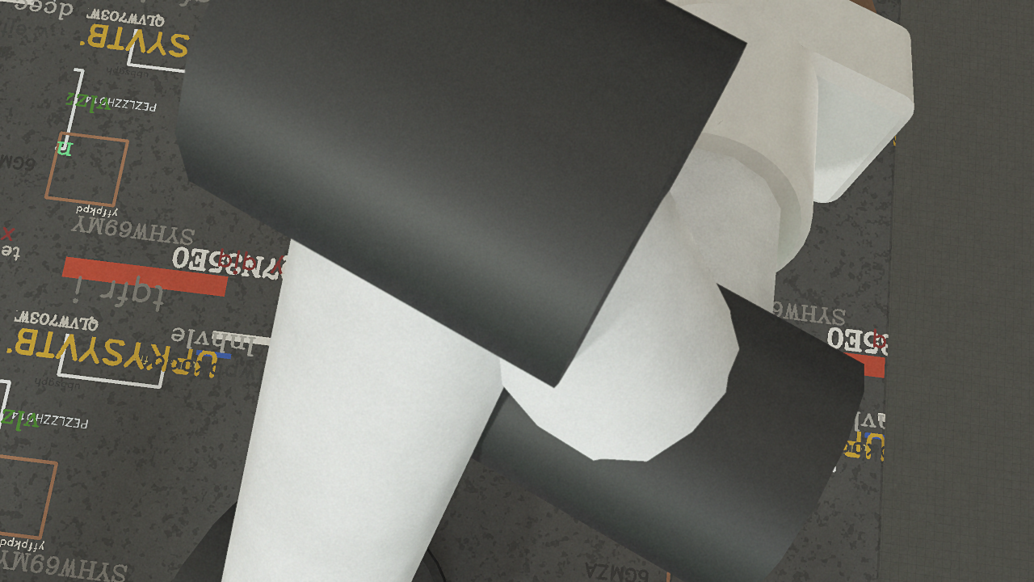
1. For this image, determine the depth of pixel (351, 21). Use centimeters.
Roughly 16 cm from the viewpoint.
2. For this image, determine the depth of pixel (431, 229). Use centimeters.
Roughly 16 cm from the viewpoint.
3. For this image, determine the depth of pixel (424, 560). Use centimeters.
Roughly 49 cm from the viewpoint.
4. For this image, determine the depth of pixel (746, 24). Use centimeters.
Roughly 32 cm from the viewpoint.
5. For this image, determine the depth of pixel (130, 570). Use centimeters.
Roughly 52 cm from the viewpoint.
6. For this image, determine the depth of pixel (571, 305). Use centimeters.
Roughly 16 cm from the viewpoint.
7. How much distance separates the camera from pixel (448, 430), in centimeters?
Depth: 22 cm.
